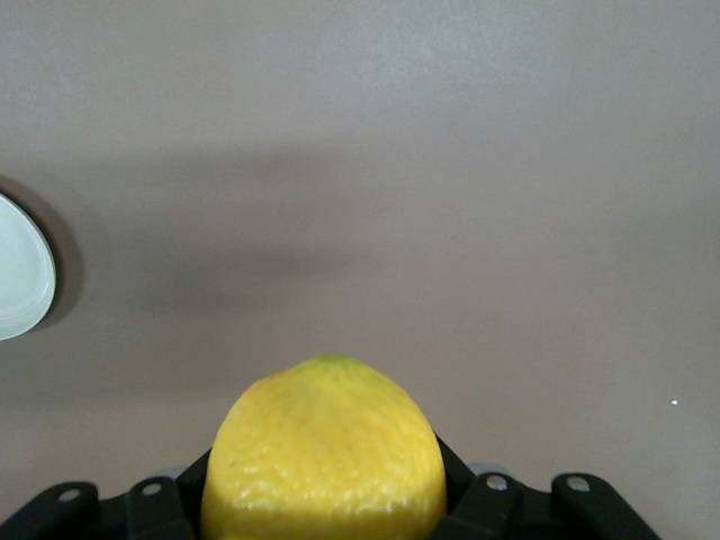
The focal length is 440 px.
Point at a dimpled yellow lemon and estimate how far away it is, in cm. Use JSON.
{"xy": [326, 452], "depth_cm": 11.3}
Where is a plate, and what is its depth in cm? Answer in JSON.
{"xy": [26, 255], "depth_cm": 47.4}
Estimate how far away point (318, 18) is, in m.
0.412
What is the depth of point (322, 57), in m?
0.425
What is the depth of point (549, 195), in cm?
48.6
